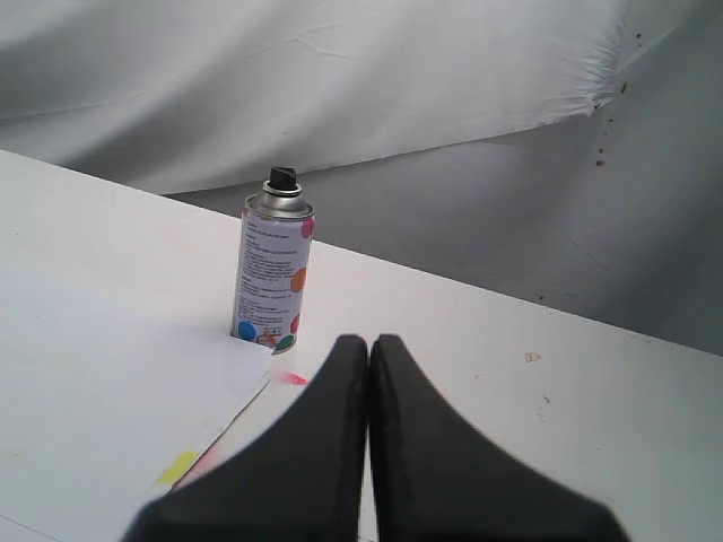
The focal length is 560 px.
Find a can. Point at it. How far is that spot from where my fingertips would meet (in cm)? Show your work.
Where the fingertips would meet: at (367, 405), depth ≈ 12.0 cm
Can: at (272, 274), depth ≈ 45.9 cm
Ahead = object depth − fingertip depth = 45.9 − 12.0 = 33.9 cm
Right of the fingertips ≈ -7.4 cm
Down from the fingertips ≈ -1.3 cm
Straight-line distance = √(ahead² + right² + down²) = √(33.9² + (-7.4)² + (-1.3)²) = 34.7 cm
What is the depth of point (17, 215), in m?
0.661
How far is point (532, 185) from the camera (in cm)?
95.4
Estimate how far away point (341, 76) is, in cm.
95.0
